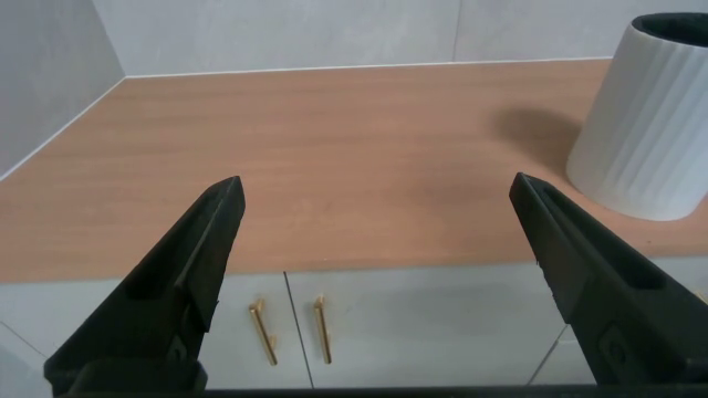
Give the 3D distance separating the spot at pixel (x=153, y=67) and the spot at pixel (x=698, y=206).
~1.051 meters

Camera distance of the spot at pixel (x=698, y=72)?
~0.329 meters

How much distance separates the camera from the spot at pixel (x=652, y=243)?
~0.398 meters

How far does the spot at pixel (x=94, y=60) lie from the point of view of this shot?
~0.754 meters

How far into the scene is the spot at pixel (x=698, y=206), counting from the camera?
~0.442 meters

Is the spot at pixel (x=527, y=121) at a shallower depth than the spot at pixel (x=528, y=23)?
yep

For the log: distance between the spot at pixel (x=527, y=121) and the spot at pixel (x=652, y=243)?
~0.303 meters

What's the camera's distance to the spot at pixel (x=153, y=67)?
~0.853 meters

